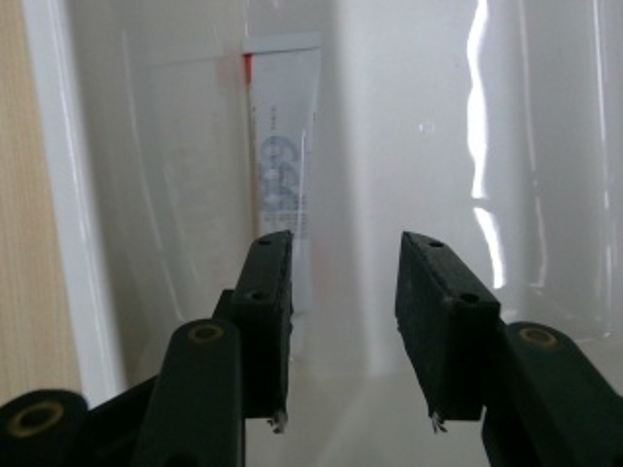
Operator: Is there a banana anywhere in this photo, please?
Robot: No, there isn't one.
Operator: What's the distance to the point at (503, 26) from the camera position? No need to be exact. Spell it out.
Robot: one hundred eighty-seven millimetres
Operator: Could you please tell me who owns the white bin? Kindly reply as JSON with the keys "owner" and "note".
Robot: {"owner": null, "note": "Sorry, the photo can't show who owns the bin."}
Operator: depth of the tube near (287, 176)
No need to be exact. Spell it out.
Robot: one hundred ninety millimetres
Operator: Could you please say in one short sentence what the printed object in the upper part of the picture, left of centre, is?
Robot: It is a white tube with blue printing and a bit of red.
